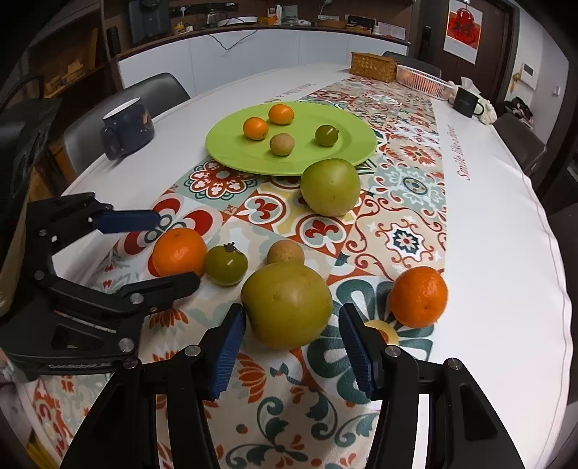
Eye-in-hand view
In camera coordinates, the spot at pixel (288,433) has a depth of 4 in.
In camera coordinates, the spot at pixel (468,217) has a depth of 8 in.
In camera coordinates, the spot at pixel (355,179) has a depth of 6 in.
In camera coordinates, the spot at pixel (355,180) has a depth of 6 in.
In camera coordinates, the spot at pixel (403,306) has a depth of 5 in.
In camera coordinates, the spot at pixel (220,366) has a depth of 3 in.
